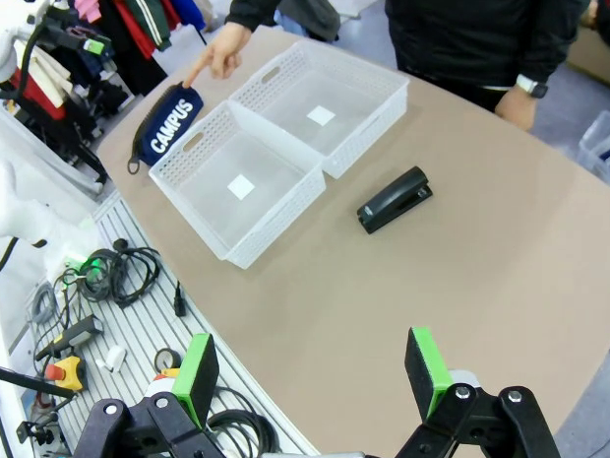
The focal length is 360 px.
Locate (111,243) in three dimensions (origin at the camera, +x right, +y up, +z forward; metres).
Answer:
(-0.543, -0.039, 0.905)

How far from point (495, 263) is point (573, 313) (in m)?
0.138

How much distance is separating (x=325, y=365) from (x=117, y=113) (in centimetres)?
308.9

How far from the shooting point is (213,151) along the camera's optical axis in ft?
2.332

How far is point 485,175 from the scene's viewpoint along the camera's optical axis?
20.20 inches

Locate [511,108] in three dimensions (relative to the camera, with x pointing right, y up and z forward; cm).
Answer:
(43.7, 25.7, 64.3)

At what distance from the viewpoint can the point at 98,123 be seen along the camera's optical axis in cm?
280.0

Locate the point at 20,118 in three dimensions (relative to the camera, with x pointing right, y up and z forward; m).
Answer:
(-2.029, 0.799, 1.879)

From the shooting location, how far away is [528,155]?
0.503m

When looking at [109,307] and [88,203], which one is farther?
[88,203]

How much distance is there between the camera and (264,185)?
25.03 inches

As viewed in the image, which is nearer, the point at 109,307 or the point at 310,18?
the point at 109,307

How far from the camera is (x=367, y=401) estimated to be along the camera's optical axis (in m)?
0.421

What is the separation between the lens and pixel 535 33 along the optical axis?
0.494 meters

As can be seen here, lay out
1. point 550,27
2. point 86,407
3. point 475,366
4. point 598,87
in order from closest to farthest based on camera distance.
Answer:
point 475,366 < point 550,27 < point 86,407 < point 598,87

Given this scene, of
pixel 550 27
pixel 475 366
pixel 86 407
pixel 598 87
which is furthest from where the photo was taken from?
pixel 598 87

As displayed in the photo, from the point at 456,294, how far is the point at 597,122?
5.159 feet

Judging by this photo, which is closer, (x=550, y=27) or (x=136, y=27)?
(x=550, y=27)

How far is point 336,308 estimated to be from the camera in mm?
493

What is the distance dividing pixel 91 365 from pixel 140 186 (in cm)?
46.5

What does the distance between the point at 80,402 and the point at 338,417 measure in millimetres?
690

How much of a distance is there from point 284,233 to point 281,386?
0.783ft

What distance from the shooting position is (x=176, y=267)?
615 mm
